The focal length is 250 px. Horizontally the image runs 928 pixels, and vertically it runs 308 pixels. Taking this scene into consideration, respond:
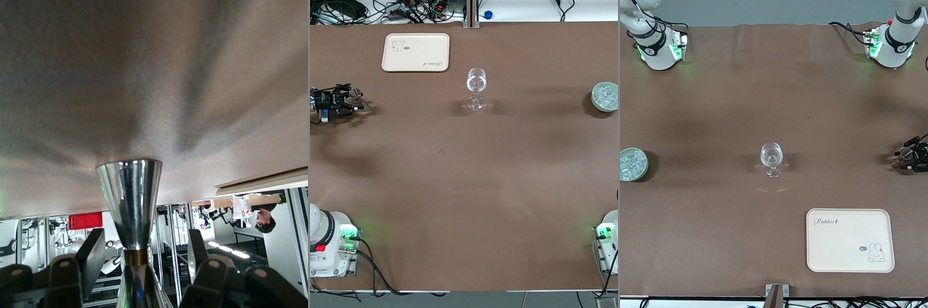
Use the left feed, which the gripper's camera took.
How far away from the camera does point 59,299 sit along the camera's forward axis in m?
0.085

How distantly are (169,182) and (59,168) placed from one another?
0.493 feet

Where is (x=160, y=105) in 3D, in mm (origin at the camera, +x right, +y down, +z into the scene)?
(2, -13, 69)

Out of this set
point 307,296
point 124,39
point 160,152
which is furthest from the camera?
point 307,296

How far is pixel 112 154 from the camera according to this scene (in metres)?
0.121

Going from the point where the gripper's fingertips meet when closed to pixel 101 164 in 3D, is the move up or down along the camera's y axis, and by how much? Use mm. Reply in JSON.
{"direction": "up", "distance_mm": 58}

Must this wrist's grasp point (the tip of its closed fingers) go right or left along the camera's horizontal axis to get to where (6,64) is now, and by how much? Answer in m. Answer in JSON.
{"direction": "left", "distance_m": 0.021}

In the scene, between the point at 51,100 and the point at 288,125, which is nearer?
the point at 51,100

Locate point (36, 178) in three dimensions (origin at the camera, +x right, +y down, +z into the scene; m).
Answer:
(-0.077, 0.016, 0.166)

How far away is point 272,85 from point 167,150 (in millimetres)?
67

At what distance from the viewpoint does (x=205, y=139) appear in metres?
0.108

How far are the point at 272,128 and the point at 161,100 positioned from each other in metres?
0.060

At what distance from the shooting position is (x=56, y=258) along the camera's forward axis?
4.69 inches

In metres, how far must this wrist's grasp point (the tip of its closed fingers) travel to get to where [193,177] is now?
0.104

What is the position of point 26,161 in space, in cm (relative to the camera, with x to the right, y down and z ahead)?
(-6.0, 0.3, 11.7)

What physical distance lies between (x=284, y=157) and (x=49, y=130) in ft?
0.552

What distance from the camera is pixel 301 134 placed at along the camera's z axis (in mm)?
116

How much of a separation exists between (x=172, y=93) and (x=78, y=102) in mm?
24

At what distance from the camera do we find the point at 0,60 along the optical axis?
0.045 m

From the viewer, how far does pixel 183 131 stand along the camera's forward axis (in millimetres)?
95

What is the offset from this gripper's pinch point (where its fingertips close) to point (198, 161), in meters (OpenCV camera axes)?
(0.035, -0.059, -0.002)

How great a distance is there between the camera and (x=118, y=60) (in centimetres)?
4.8

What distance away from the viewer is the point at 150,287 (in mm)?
132

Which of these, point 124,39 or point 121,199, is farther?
point 121,199

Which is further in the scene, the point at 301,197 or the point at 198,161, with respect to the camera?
the point at 301,197

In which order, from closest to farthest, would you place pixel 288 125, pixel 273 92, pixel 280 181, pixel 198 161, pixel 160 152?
pixel 273 92
pixel 288 125
pixel 160 152
pixel 198 161
pixel 280 181

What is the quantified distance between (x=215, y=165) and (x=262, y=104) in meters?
0.112
